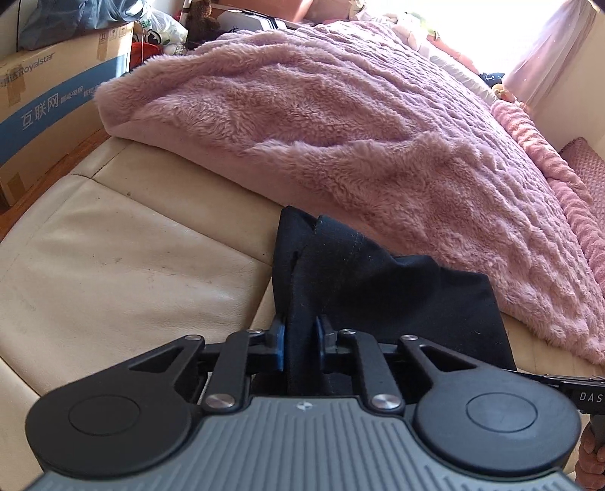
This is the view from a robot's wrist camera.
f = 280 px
Input: By how much does the camera's distance to the surface at (196,130) exceed its distance to the surface at (254,326)? Tell me briefly.
Output: Around 3.6 centimeters deeper.
Input: By how much does the camera's distance to the surface at (173,220) exceed its distance to the black pants at pixel (363,280)? Tell me briefly.
Output: Around 4.1 centimeters deeper.
Input: By how much does the camera's distance to the surface at (357,27) exceed its distance to the surface at (346,118)? Tell me briefly.
Output: Around 91.9 centimeters deeper.
Input: what is distance between the black pants at pixel (363,280) and the thick pink fleece blanket at pixel (378,132)
Tell me briefly.
Output: Around 20.2 centimeters, point to point.
Input: How far off is the surface at (524,259) from whoever took this picture? Tell me briefly.
Output: Somewhere near 31.9 centimeters.
Input: How far off is the thick pink fleece blanket at pixel (378,132) from whoever took this picture? Tell me briefly.
Output: Close to 29.4 centimeters.
Input: How far into the scene is the surface at (511,289), counting from the camera? Answer in a sentence.
Output: It's roughly 29.2 centimeters from the lens.
